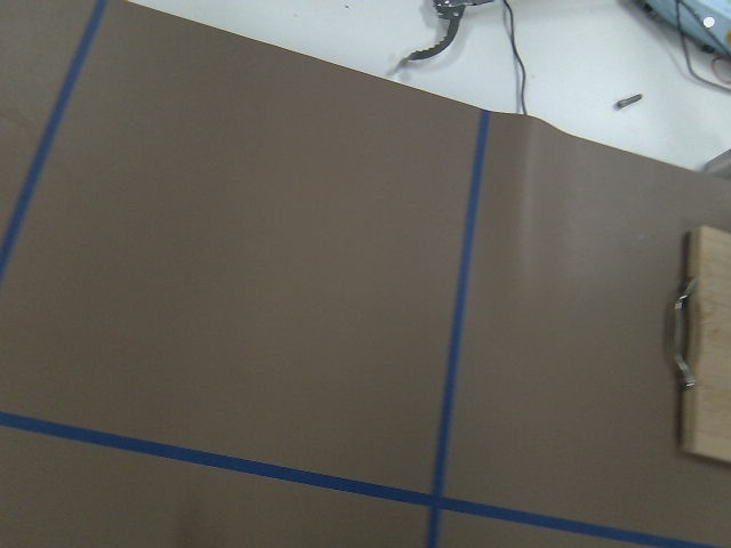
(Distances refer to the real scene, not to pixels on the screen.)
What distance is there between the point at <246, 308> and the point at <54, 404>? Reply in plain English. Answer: 17.0 centimetres
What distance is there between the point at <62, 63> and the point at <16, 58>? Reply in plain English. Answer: 4.0 centimetres
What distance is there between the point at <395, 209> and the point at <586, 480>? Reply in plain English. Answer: 31.0 centimetres
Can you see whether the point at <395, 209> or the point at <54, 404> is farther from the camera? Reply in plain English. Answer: The point at <395, 209> is the more distant one.
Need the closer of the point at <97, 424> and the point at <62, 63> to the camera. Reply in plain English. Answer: The nearer one is the point at <97, 424>.
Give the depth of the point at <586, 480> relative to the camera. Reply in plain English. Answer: Roughly 49.1 centimetres.
